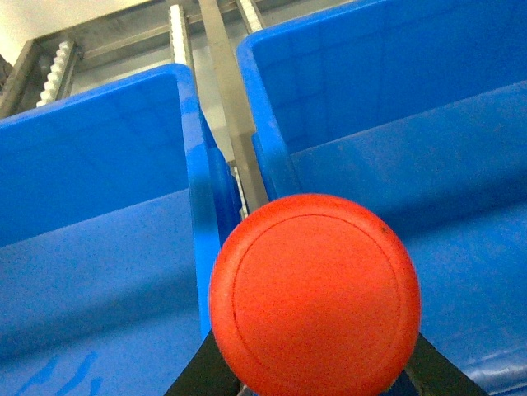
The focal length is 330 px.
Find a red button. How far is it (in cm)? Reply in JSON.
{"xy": [314, 295], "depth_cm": 5.9}
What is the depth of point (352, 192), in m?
0.375
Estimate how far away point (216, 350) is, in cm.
6.8
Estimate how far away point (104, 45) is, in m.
0.866
